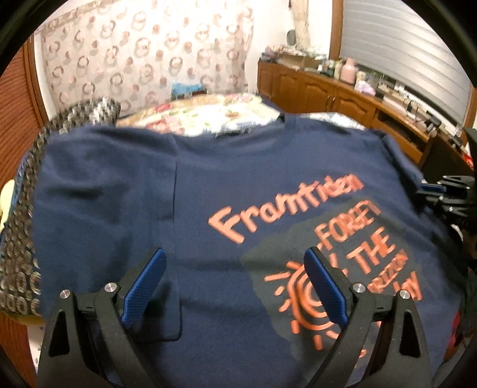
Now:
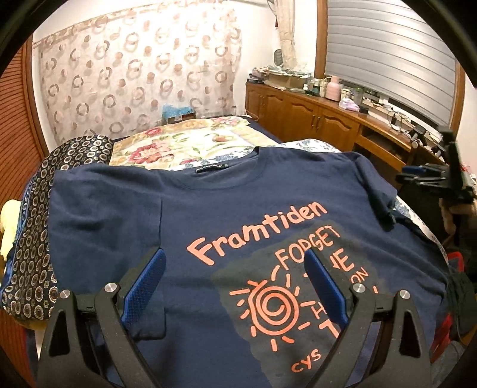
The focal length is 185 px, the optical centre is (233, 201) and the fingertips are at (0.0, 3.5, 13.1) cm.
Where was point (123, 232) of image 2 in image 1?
[128, 201]
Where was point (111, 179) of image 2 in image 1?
[115, 139]
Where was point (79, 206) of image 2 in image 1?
[73, 169]
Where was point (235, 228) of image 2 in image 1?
[267, 198]
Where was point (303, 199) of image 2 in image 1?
[337, 170]
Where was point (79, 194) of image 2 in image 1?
[74, 155]
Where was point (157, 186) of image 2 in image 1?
[171, 148]
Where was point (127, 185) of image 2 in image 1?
[134, 146]
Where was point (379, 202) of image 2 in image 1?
[411, 182]
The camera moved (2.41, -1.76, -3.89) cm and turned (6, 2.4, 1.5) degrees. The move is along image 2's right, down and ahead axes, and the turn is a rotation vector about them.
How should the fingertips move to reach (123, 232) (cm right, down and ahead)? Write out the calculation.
Same point in image 1: (128, 201)
Lens distortion: too large to triangulate
Depth ≈ 18.4 cm
Right of the camera ≈ -12.7 cm
Down from the camera ≈ 3.5 cm
From the fingertips = (right, down, depth) − fingertips = (-12.7, 3.5, 18.4) − (0.0, 3.5, 13.1) = (-12.7, 0.0, 5.3) cm
Would closing now pinch that exact spot? no
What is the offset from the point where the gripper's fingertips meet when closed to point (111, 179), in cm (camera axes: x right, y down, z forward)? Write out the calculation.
Same point in image 1: (115, 139)
Lens distortion: too large to triangulate
Depth ≈ 21.0 cm
Right of the camera ≈ -16.6 cm
Down from the camera ≈ -3.1 cm
From the fingertips = (right, down, depth) − fingertips = (-16.6, -3.1, 21.0) − (0.0, 3.5, 13.1) = (-16.6, -6.6, 7.9) cm
Would closing now pinch that exact spot? no
